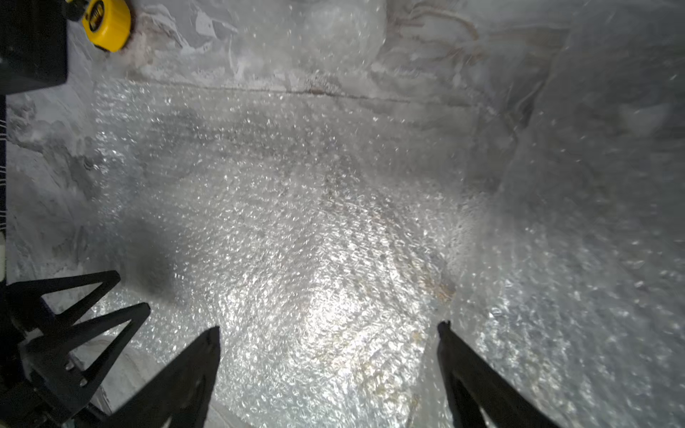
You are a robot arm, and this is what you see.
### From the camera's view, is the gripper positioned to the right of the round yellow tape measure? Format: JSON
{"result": true}

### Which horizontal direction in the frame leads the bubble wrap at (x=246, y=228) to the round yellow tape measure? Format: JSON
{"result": "left"}

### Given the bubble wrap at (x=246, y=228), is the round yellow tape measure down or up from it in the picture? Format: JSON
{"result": "up"}

